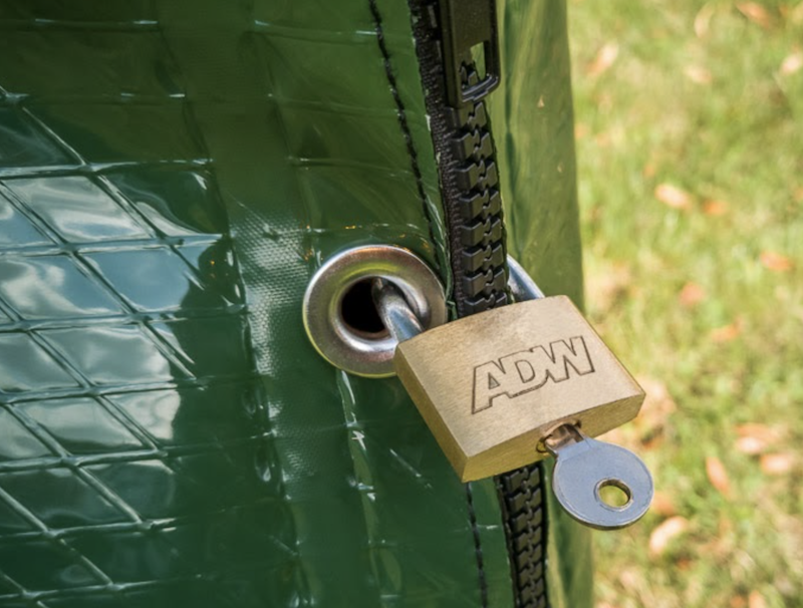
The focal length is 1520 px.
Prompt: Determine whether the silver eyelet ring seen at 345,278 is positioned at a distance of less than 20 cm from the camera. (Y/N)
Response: N

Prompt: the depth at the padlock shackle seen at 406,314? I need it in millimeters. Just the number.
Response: 271

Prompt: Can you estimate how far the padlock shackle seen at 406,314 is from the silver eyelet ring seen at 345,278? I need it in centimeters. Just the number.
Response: 1.3

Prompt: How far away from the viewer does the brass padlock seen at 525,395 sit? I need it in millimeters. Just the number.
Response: 263

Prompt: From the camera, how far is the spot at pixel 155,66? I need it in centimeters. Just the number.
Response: 25.0

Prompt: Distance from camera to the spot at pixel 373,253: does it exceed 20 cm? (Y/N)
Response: Y

